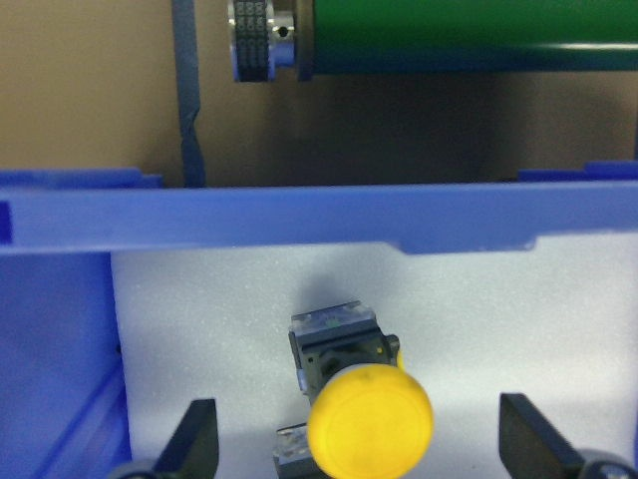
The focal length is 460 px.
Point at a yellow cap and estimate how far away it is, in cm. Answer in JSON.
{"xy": [371, 421], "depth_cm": 14.1}
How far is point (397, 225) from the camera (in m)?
0.10
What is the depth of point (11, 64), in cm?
20.5
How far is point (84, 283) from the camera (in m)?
0.17
